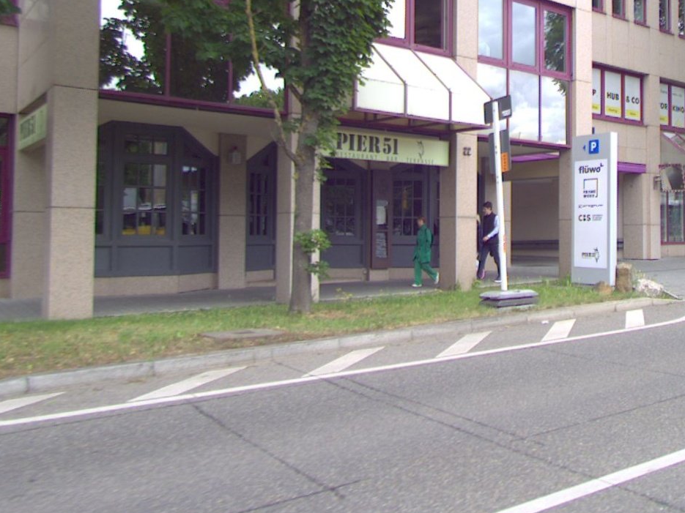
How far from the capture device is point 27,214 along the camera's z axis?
1376 centimetres

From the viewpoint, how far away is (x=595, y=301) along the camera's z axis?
1052cm

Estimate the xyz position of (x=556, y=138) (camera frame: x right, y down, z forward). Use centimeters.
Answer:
(501, -264, 1645)

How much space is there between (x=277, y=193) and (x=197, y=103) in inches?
79.5

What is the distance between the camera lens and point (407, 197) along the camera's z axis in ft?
73.1

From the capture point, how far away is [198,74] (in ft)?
39.6

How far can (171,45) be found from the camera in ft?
38.6

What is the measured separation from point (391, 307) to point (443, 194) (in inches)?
204

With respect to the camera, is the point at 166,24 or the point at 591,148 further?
the point at 591,148

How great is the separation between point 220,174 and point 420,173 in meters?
5.08

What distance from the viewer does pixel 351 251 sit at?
17672 millimetres

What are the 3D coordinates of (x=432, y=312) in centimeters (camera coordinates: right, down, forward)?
(118, 70, 941)

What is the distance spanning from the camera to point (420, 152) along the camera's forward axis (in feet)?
47.4

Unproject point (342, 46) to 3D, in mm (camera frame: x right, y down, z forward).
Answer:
(4, -2766, 9854)

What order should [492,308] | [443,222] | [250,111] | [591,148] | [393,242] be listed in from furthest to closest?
[393,242]
[443,222]
[591,148]
[250,111]
[492,308]

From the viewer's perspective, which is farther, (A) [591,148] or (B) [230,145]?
(B) [230,145]

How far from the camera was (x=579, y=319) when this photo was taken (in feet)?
31.4

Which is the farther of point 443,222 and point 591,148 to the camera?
point 443,222

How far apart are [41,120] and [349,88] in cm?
492

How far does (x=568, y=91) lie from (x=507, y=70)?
2181 millimetres

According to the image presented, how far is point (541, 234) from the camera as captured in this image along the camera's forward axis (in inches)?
1090

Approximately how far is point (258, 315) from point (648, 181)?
60.0 ft

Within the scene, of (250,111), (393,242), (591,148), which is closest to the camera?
(250,111)
